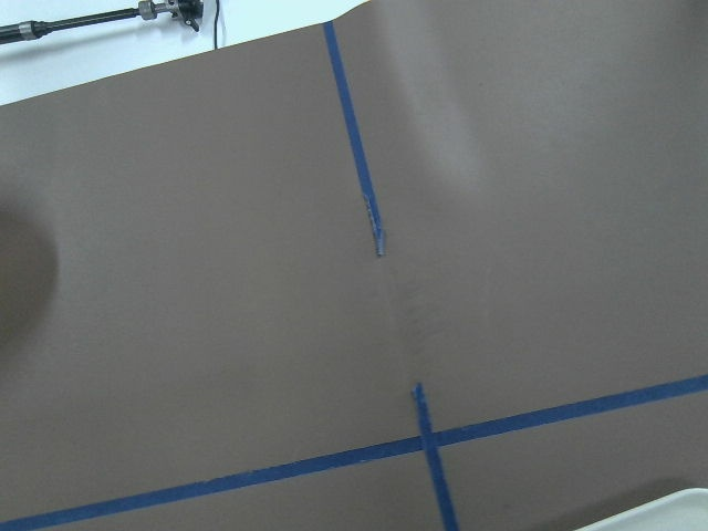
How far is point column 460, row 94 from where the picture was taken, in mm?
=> The camera is 457 mm from point column 460, row 94.
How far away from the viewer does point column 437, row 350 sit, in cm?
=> Maybe 38.6 cm.
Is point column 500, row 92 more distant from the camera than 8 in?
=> Yes.
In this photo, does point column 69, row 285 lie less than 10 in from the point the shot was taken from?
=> No.
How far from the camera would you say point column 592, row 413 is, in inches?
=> That's 14.1 in.
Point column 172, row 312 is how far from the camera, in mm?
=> Depth: 425 mm.
